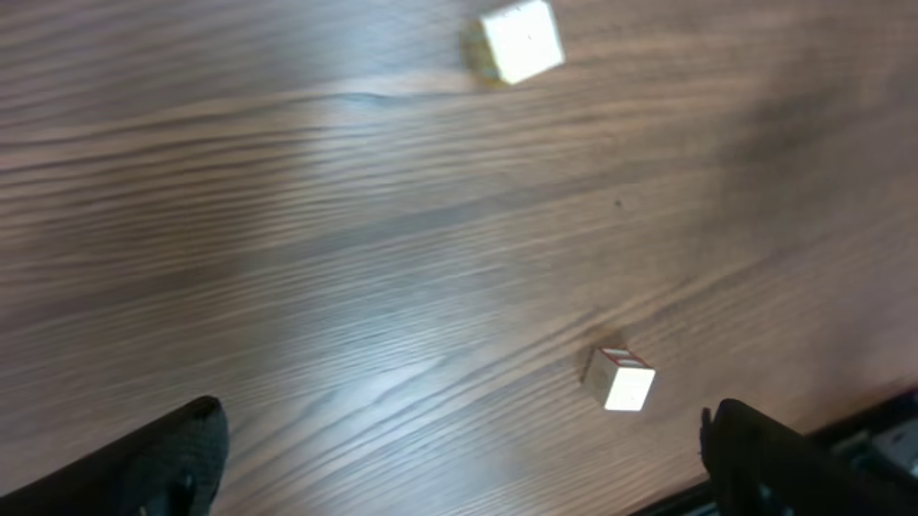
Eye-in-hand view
width of the white block near (620, 373) in scene = 4.0 cm
camera-to-white block near (620, 373) distance = 29.6 cm
